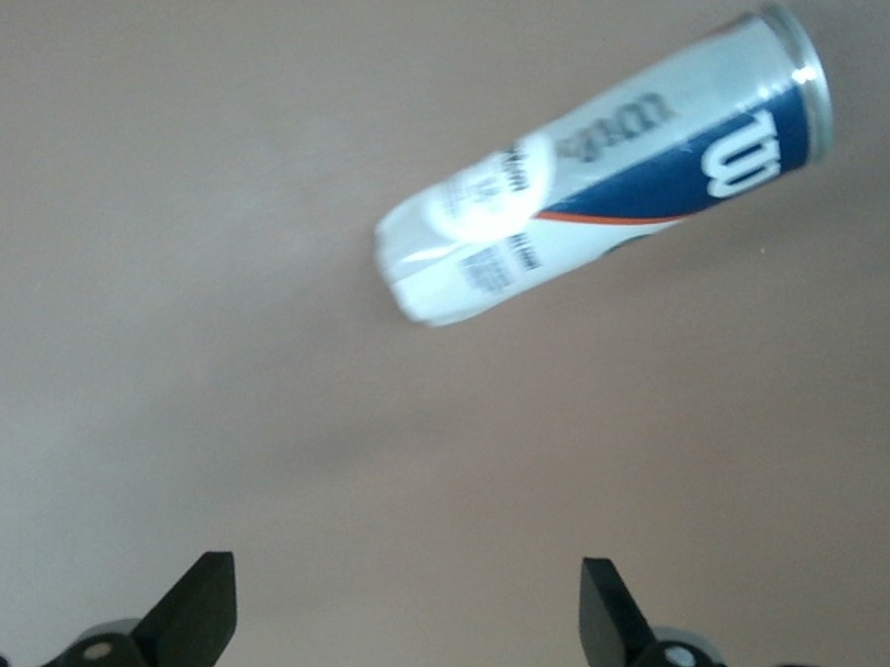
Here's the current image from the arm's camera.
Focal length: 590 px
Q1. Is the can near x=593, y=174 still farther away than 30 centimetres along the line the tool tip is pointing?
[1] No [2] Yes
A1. 1

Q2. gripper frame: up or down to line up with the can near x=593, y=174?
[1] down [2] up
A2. 2

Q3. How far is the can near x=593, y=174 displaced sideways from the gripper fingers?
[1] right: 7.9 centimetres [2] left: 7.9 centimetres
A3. 1

